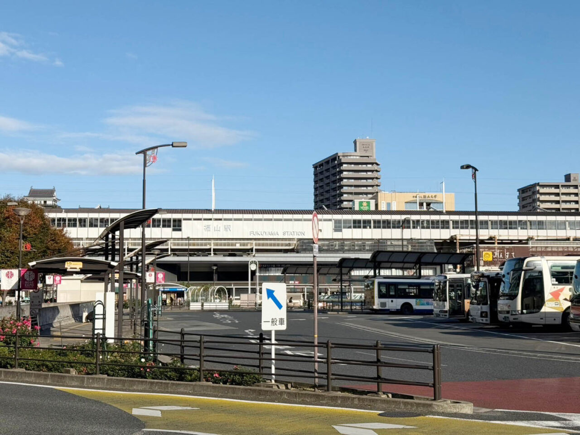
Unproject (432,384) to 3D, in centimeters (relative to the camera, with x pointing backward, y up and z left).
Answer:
(-1141, -281, -239)

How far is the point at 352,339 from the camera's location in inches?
1101

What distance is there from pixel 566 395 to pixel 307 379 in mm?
6022

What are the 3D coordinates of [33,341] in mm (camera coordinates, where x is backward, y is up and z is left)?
(-19656, -3598, 7452)

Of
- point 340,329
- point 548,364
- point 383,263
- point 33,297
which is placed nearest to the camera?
point 548,364

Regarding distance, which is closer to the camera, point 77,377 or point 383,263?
point 77,377

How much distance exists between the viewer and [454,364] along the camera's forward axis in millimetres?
19188

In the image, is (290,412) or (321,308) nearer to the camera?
(290,412)

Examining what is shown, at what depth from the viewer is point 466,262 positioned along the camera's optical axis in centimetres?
6625

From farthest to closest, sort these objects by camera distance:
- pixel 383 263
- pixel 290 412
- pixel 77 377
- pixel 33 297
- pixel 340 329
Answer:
pixel 383 263
pixel 340 329
pixel 33 297
pixel 77 377
pixel 290 412

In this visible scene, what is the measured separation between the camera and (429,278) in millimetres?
58000

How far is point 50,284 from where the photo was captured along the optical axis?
189 ft

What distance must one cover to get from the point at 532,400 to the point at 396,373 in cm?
464

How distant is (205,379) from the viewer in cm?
1431

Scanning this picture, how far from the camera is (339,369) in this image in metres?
17.8

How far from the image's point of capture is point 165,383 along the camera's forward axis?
14156 millimetres

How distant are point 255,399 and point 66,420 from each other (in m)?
3.64

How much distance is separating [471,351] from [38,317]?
63.5 feet

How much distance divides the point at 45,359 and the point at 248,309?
51.5m

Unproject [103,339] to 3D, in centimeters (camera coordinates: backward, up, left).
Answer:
(-1548, -279, 426)

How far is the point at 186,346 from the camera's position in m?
14.8

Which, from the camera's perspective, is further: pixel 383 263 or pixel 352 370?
pixel 383 263

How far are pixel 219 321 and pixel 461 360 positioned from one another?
25.3 metres
